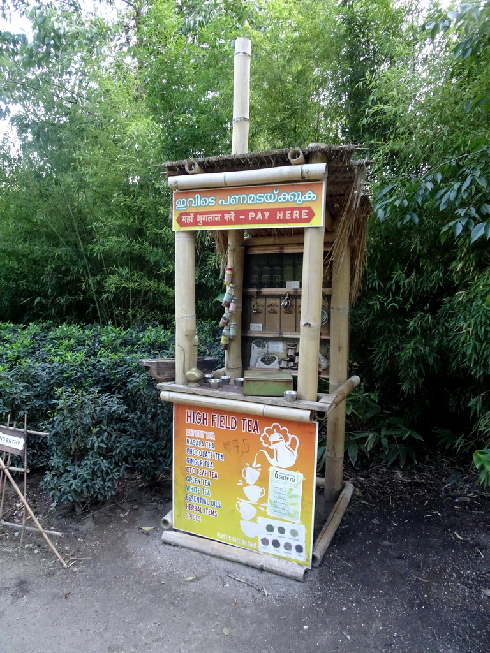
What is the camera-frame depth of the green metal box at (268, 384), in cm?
234.4
